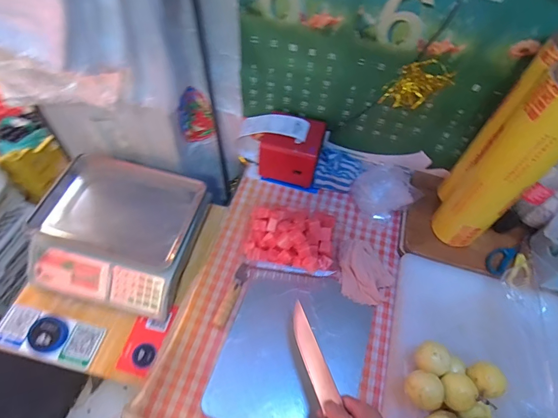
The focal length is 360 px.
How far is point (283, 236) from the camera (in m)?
0.650
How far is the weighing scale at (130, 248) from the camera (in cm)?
82.0
